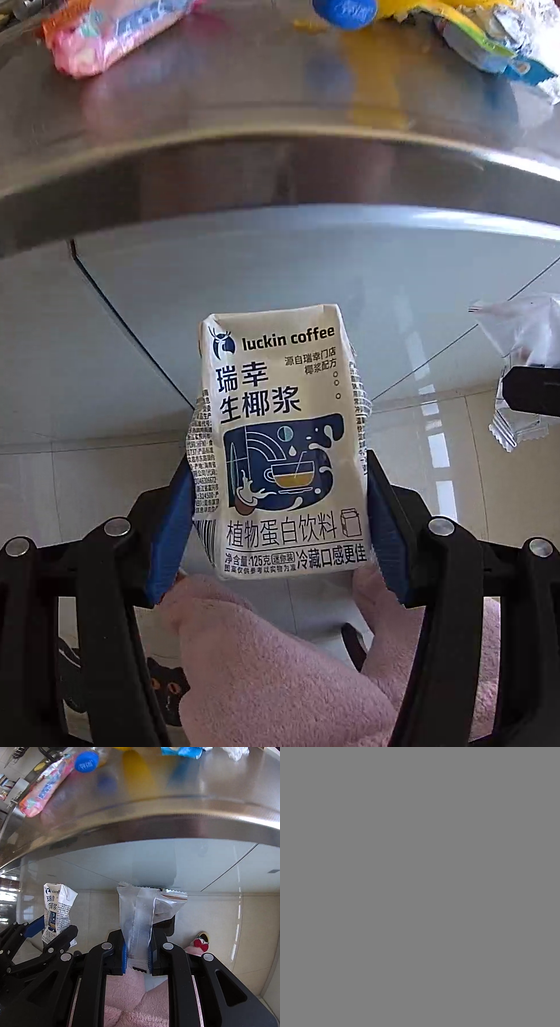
Say whether point (222, 865) is located less than 0.4 m from the camera that shot this. Return a boolean. true
Say whether point (170, 967) is located less than 0.034 m from the camera that shot this. Return a boolean. false
Say whether point (198, 934) is located less than 1.1 m from the camera that shot this. Return a boolean. true
Say whether point (125, 791) is located less than 0.2 m from the camera that shot this. Return a boolean. true
